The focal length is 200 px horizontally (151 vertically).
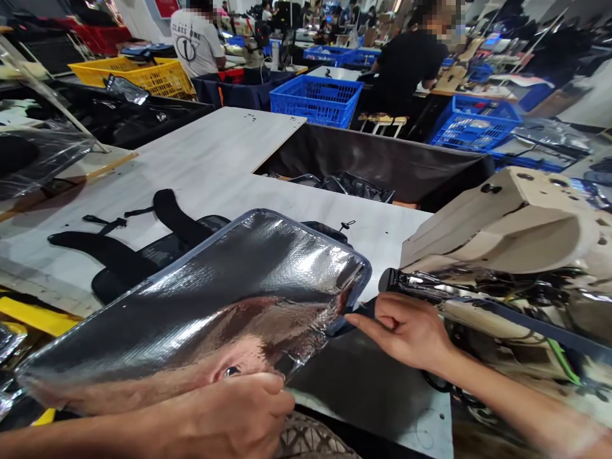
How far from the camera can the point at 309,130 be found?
49.24 inches

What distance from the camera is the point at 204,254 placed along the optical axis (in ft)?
0.984

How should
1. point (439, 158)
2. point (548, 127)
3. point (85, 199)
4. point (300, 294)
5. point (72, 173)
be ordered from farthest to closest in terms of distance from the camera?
point (548, 127) → point (439, 158) → point (72, 173) → point (85, 199) → point (300, 294)

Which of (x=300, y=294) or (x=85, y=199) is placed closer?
(x=300, y=294)

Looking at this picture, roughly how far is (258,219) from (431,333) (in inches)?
12.29

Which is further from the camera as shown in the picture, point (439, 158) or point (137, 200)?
point (439, 158)

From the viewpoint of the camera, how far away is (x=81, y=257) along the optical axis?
0.460m

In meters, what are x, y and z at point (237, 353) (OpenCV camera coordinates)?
(-0.089, 0.211, 0.250)

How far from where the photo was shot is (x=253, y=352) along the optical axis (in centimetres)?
25.2

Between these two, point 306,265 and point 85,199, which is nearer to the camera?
point 306,265

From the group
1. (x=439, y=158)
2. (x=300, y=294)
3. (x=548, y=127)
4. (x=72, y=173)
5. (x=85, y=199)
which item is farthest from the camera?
(x=548, y=127)

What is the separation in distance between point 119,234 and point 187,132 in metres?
0.915

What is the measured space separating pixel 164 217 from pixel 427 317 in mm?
703

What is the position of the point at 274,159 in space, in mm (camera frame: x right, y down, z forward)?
(-260, -756, 1587)

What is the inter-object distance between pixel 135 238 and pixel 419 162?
1.549 m

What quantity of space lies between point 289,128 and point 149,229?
1.051 m

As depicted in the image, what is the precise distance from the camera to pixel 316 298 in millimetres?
282

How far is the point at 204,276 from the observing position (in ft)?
0.895

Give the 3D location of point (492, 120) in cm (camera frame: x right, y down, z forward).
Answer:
(145.2, -113.2, 161.1)

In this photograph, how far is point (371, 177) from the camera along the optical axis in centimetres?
150.1

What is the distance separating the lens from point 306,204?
0.678m

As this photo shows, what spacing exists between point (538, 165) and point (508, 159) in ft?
0.738

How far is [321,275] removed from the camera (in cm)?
29.6
